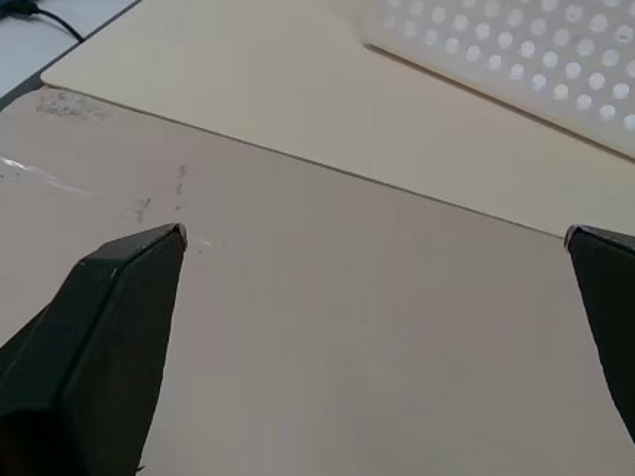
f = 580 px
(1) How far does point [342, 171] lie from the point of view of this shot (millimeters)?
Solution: Maybe 283 mm.
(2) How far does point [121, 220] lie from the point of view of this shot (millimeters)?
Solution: 229 mm from the camera.
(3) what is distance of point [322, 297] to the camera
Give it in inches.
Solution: Looks like 8.6 in.
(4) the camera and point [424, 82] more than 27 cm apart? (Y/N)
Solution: Y
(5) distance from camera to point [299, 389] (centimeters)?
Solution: Roughly 18.7 cm from the viewpoint.
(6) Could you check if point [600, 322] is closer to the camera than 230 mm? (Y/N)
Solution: Y
